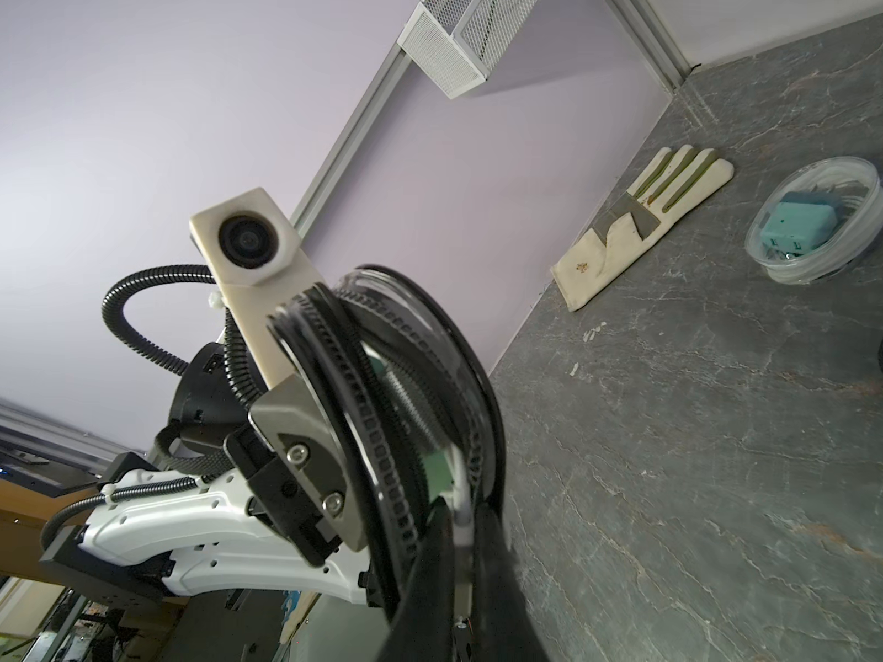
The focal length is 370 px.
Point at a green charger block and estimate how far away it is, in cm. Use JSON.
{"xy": [801, 224], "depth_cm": 31.7}
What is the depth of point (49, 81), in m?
0.46
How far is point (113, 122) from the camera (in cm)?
48.3
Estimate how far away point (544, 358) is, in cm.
55.8
